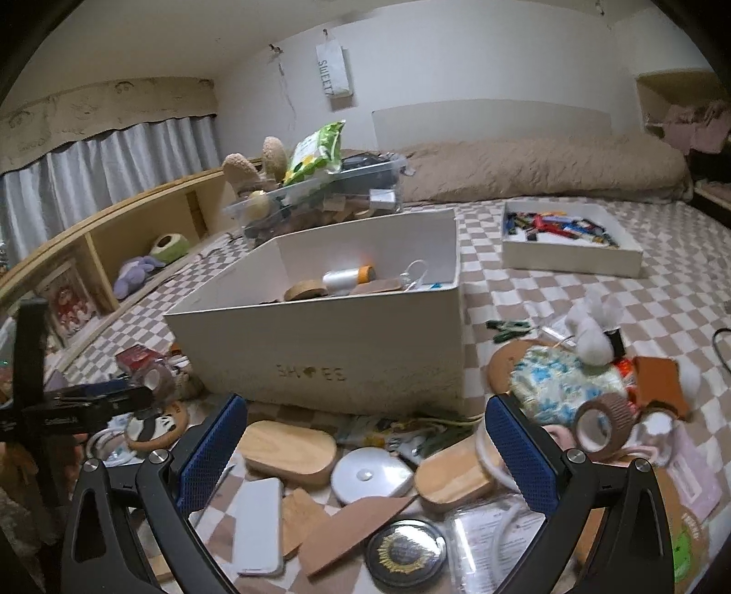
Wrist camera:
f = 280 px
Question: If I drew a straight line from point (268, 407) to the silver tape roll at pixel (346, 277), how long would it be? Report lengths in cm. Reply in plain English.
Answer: 23.4 centimeters

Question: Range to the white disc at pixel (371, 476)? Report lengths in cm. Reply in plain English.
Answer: The white disc at pixel (371, 476) sits about 17.2 centimeters away.

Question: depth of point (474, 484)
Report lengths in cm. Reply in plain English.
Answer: 13.9 centimeters, roughly.

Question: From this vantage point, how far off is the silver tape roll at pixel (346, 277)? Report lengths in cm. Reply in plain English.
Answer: 43.6 centimeters, roughly.

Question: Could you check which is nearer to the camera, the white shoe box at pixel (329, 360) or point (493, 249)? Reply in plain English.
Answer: Closer: the white shoe box at pixel (329, 360)

